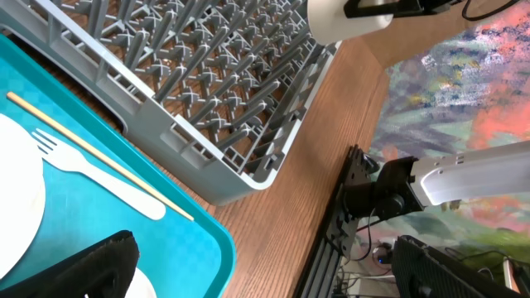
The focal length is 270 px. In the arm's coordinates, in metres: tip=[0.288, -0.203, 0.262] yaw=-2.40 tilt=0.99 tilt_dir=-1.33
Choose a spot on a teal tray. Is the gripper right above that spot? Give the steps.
Teal tray: pixel (186, 263)
Spot straight below the gripper: (121, 247)
Error right in the image ≈ 0.078 m
Error up in the image ≈ -0.017 m
Image right, in the arm's axes = (cos(yaw), sin(yaw)) = (cos(-2.40), sin(-2.40)) = (-0.737, -0.675)
Image up, in the arm's axes = (-sin(yaw), cos(yaw)) = (0.675, -0.737)
Move = error right × image right + error up × image up = 0.078 × (-0.737, -0.675) + (-0.017) × (0.675, -0.737) = (-0.069, -0.040) m
Target = tip + move = (0.288, -0.203) + (-0.069, -0.040) = (0.219, -0.243) m
Length of the move = √((-0.069)² + (-0.040)²) = 0.080 m
Lined up (within 0.02 m)? 0.080 ≥ 0.02, so no
